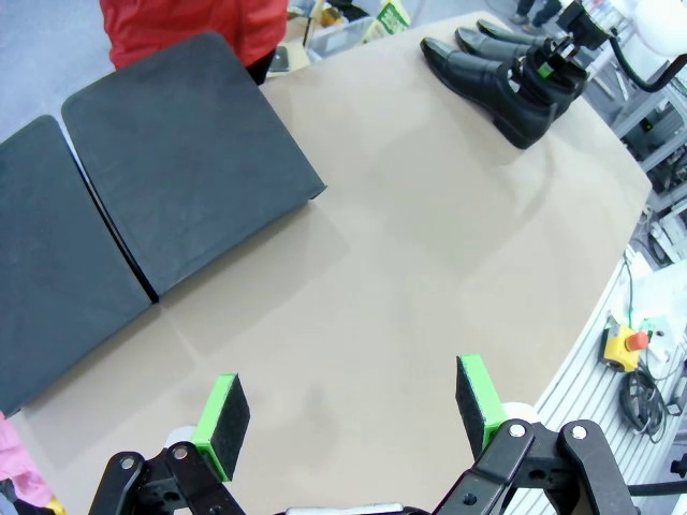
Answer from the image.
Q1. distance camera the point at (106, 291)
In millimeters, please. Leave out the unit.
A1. 323

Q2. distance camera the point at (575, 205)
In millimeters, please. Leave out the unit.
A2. 610

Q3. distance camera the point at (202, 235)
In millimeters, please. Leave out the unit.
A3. 366

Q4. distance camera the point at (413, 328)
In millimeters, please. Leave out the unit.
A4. 459

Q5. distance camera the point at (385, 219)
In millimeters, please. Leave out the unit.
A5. 501

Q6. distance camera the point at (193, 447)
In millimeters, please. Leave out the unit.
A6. 93

